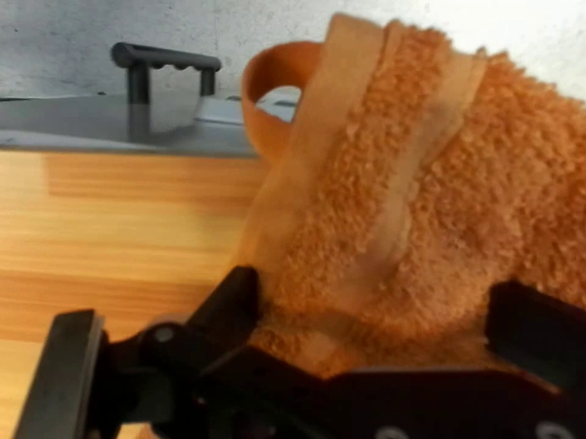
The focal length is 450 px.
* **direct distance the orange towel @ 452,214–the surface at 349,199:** 2.9 cm
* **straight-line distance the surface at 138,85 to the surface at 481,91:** 25.3 cm
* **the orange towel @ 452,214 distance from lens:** 12.6 cm
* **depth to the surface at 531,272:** 12.6 cm
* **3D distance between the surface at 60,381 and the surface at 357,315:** 8.1 cm
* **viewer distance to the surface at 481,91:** 12.2 cm
